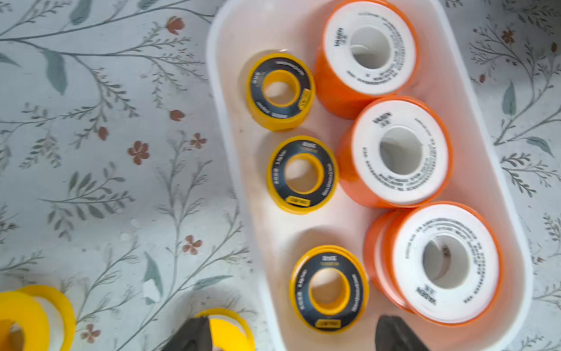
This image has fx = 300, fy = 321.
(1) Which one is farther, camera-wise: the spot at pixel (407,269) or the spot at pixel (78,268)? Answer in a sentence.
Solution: My answer is the spot at pixel (78,268).
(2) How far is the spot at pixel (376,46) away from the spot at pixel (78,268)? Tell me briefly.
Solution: About 26.7 cm.
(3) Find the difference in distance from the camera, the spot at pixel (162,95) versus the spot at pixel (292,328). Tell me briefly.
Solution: 5.2 cm.
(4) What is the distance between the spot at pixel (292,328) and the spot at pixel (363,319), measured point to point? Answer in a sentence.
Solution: My estimate is 6.3 cm.
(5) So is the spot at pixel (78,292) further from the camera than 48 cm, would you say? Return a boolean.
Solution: False
